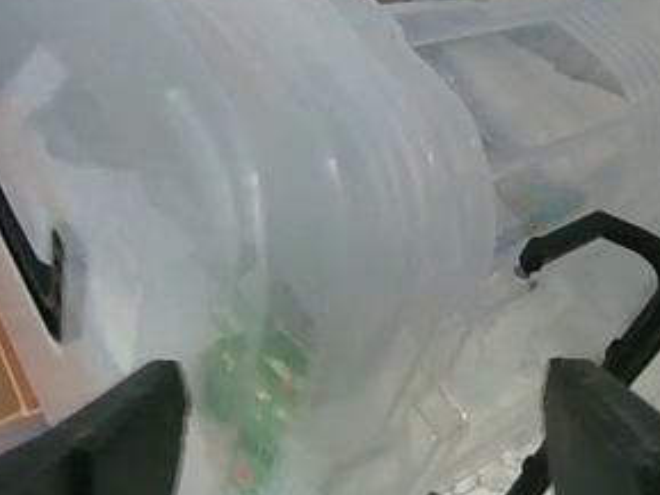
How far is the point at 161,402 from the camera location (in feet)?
0.44

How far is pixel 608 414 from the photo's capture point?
10.9cm

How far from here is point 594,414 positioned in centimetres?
11.3

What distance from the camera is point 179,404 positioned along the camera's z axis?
14.6 cm

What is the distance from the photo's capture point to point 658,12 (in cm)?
19.1

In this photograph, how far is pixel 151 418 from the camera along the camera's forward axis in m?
0.13

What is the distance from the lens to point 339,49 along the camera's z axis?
14.4 cm

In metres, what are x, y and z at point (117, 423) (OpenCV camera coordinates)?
(-0.026, 0.022, 0.114)

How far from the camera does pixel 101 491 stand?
0.11 metres

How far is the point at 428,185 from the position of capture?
13.9 cm
